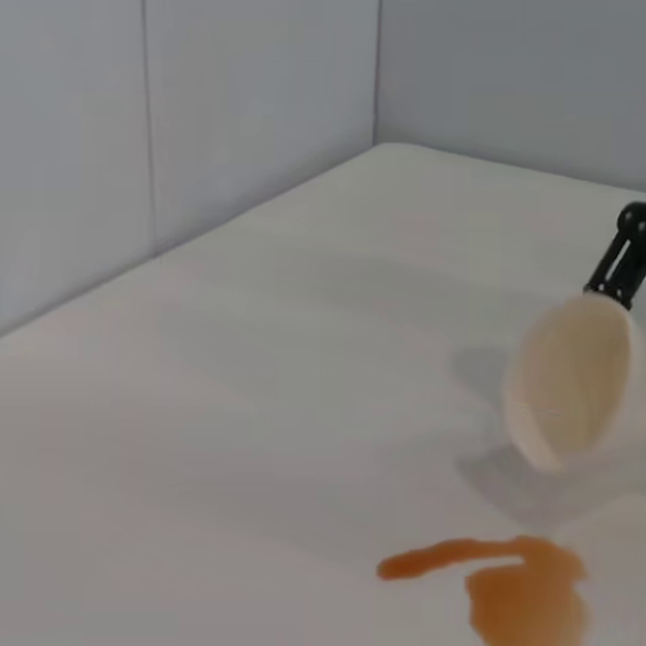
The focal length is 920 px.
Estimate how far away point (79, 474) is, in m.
0.41
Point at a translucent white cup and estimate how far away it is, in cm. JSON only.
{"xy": [590, 375], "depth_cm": 41.6}
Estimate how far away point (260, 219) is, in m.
0.72
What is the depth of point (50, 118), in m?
0.52
